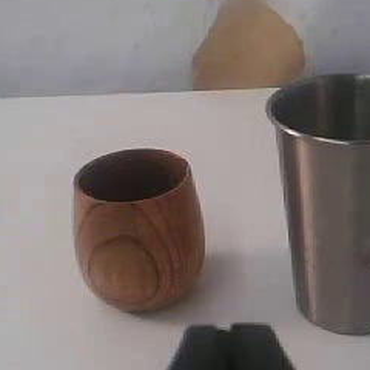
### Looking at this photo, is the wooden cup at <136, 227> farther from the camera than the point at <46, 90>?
no

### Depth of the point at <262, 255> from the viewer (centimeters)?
Somewhere near 46.5 centimeters.

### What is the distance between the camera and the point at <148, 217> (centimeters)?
38.2 centimeters from the camera.

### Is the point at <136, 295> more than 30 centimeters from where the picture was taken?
yes

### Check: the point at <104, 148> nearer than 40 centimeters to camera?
no

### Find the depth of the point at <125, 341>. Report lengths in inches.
Roughly 15.8 inches.

